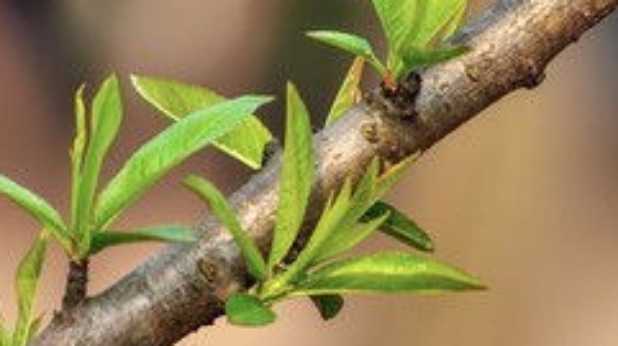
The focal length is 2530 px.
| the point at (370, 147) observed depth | 11.1 inches |
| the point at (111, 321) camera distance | 10.8 inches |
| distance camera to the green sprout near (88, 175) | 11.2 inches |
